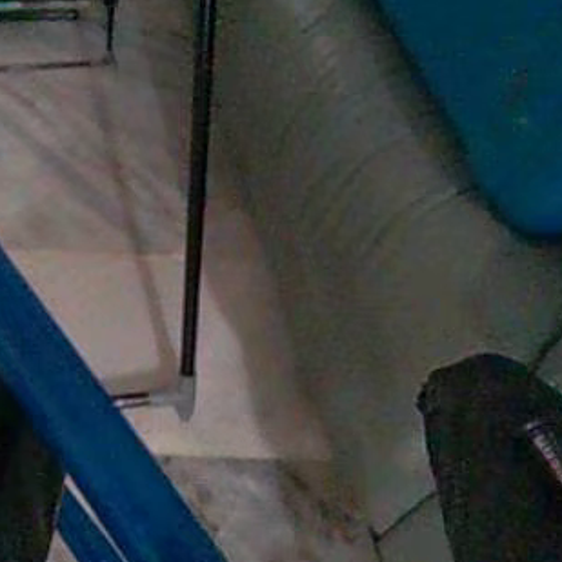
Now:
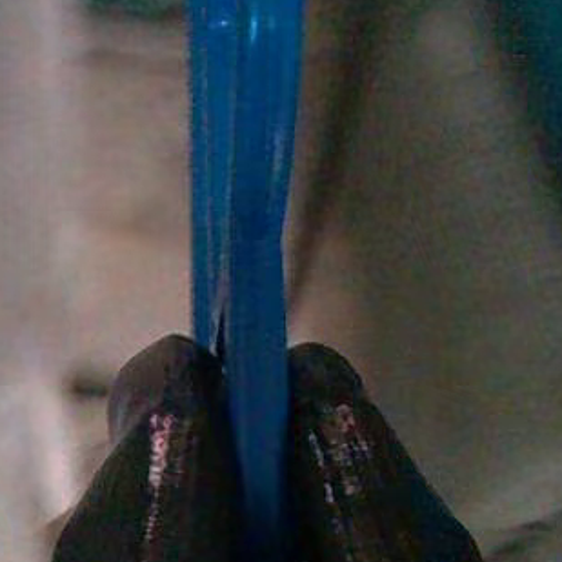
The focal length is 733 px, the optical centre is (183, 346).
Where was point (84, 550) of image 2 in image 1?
on the gripper
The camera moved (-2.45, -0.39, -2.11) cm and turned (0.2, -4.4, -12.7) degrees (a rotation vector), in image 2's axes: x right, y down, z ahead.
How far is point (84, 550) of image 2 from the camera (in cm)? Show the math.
Same point in image 1: it moves with the camera, so can't triangulate
Estimated depth ≈ 6.2 cm
